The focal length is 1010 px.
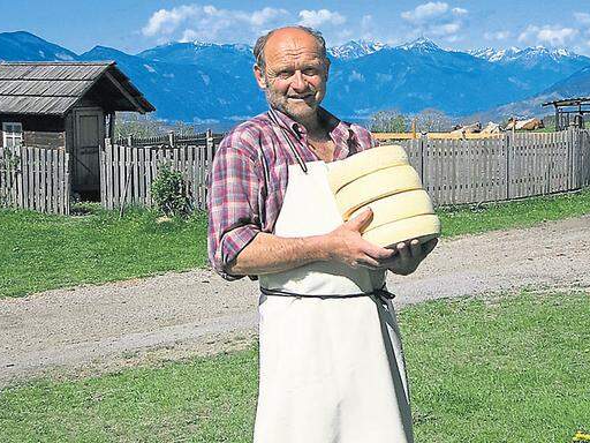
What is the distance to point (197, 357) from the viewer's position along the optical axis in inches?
355

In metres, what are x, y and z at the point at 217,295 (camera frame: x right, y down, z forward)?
(-0.94, 0.89, 12.20)

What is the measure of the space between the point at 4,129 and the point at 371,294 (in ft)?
71.4

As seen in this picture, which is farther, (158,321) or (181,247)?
(181,247)

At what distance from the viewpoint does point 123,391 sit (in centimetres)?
787

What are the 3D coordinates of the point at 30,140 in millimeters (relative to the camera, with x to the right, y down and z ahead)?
(-5974, -1836, 23016)

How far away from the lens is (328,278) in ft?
10.0

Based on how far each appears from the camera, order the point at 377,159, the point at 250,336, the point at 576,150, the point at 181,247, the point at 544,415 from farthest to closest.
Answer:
the point at 576,150, the point at 181,247, the point at 250,336, the point at 544,415, the point at 377,159

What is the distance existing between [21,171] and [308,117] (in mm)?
17905

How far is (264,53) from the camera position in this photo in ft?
10.4

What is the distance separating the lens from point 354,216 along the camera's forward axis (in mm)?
2922

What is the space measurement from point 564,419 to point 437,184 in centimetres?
1344

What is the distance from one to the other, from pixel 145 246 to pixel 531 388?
31.5 ft

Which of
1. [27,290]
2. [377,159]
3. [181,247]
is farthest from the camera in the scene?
[181,247]

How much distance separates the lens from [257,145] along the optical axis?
3078mm

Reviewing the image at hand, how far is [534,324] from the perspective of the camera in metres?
9.47

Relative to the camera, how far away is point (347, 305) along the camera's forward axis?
308 centimetres

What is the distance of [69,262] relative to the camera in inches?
583

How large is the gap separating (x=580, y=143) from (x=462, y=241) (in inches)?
298

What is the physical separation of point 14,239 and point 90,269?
3363mm

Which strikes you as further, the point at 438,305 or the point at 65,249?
the point at 65,249

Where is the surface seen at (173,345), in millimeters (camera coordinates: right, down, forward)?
(-1149, 1172, 9598)

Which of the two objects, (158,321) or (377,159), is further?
(158,321)
